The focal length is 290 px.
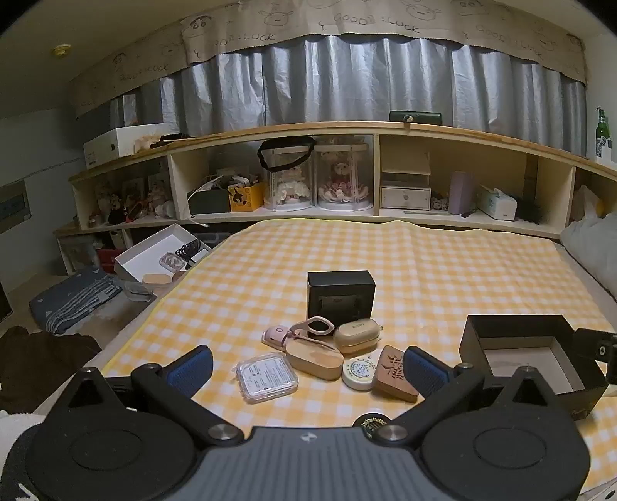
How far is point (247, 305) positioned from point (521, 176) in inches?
45.43

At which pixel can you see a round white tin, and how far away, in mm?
(359, 373), 382 mm

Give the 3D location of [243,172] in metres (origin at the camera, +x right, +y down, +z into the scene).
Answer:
(-0.256, -0.437, 1.077)

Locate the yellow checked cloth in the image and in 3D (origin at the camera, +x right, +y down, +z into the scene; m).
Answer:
[424,262], at (0.288, -0.046, 0.663)

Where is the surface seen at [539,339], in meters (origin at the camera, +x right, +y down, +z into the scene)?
(0.410, 0.103, 0.377)

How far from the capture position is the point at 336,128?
75.3cm

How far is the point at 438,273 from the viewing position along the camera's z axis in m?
0.625

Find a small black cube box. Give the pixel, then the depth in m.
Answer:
[340, 299], 0.451 m

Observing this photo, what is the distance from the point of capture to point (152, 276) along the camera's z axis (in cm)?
79.3

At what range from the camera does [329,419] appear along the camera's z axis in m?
0.328

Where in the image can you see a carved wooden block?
(395,373)

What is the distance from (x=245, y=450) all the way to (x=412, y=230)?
826 millimetres

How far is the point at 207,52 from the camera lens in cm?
92.2

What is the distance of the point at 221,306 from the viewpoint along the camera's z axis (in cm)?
53.8

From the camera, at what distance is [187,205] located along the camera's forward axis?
1027mm

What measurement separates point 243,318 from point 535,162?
123.9cm

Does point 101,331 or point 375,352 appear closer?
point 375,352

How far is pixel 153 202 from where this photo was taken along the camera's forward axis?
43.89 inches

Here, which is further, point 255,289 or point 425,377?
point 255,289

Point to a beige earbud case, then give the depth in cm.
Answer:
[356,336], 42.5 cm

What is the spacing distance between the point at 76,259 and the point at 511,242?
2.061 meters

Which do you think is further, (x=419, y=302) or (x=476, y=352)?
(x=419, y=302)

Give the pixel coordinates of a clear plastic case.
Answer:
(267, 379)
